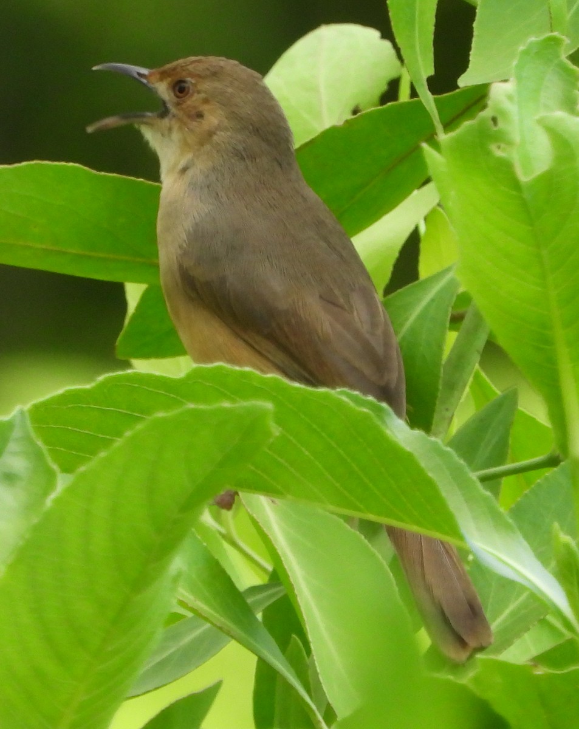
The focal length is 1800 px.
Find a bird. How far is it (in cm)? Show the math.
Position in the image: (276, 279)
Endpoints: (162, 69), (477, 646)
Size in pixels = sqrt((477 - 162)^2 + (646 - 69)^2) = 657 px
True size: about 16.5 cm
Depth = focal length * true size / size in pixels = 1800 * 16.5 / 657 = 45.2 cm
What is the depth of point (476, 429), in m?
0.305
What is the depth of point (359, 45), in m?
0.380
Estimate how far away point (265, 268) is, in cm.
44.6
